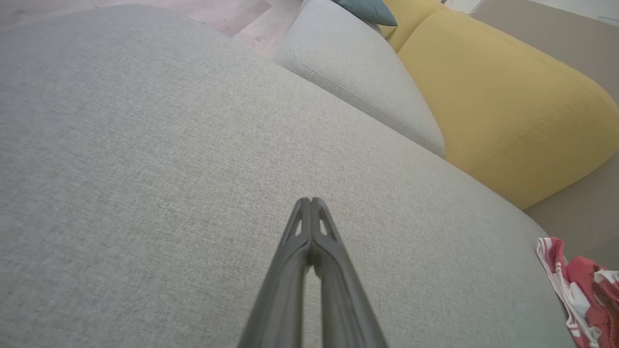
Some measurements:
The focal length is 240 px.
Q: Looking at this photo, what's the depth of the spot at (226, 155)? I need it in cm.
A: 20.4 cm.
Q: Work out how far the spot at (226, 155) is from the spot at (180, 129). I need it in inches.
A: 1.7 in.
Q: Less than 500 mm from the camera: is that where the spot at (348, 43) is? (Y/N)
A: N.
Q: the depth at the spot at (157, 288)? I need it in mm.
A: 131 mm.
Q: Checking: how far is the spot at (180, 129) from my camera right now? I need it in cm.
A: 19.8 cm.
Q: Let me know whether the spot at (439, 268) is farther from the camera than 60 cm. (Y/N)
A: N.
